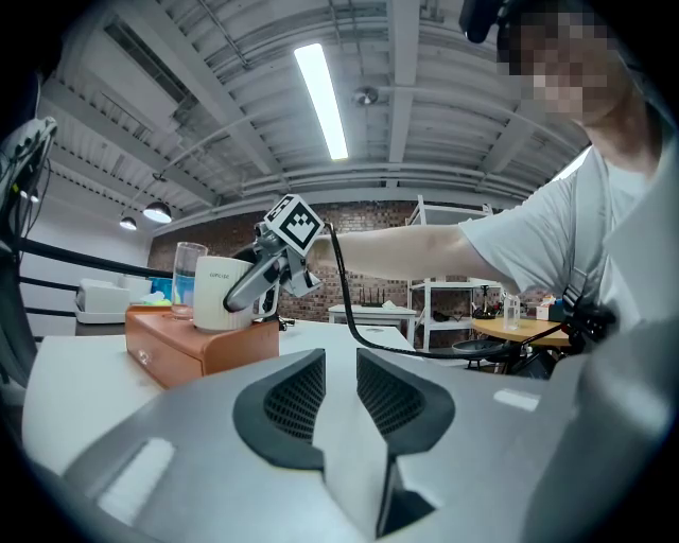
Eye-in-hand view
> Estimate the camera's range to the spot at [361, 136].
1.833 m or so.
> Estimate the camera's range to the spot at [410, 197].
2.332 m or so.
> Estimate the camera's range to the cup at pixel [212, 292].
0.161 m or so.
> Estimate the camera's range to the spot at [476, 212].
1.489 m or so.
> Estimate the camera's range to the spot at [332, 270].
2.378 m or so.
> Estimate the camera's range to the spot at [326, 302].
2.328 m or so.
